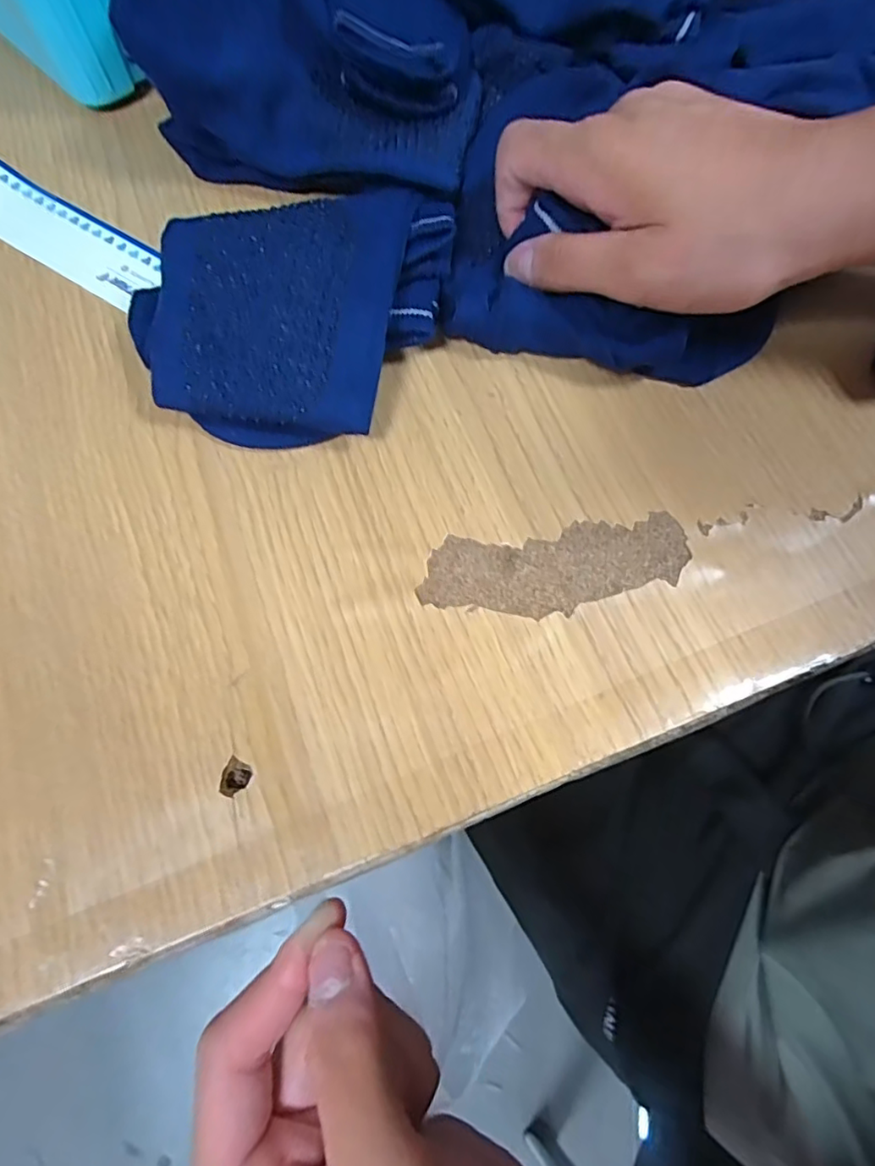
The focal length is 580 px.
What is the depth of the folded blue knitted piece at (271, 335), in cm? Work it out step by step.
Edge pixels: (128, 319), (388, 319)
Real span ≈ 10.3 cm
Span in the image = 388 − 128 = 260 px
Distance = focal length × real span ÷ span in the image = 580 × 10.3 ÷ 260 = 23.0 cm
